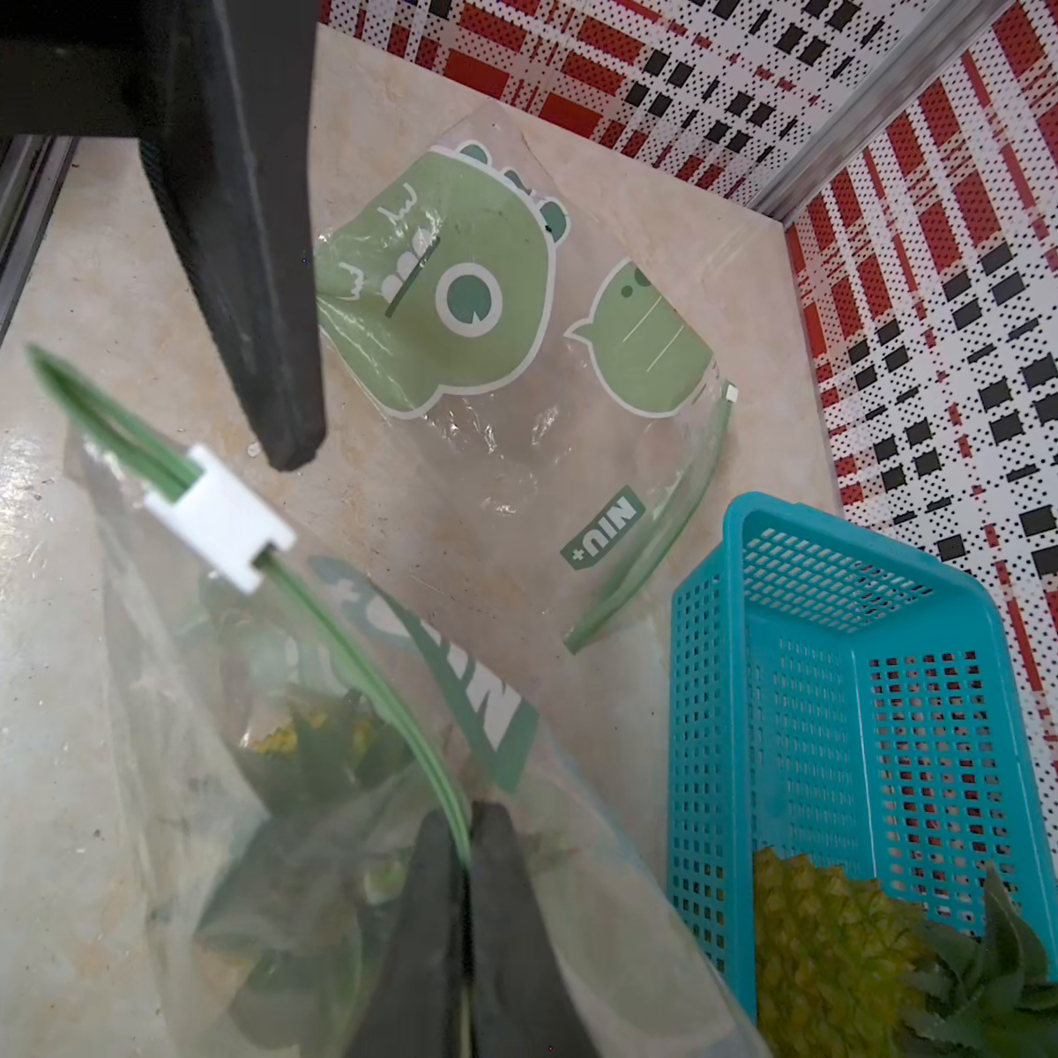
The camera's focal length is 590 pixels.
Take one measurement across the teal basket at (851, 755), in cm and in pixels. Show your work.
Physical span: about 26.0 cm
Edges: (670, 763), (1021, 719)
Apparent span = sqrt((1021 - 670)^2 + (763 - 719)^2) = 354 px
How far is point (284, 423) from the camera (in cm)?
9.5
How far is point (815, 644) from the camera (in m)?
0.53
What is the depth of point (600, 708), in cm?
43.7
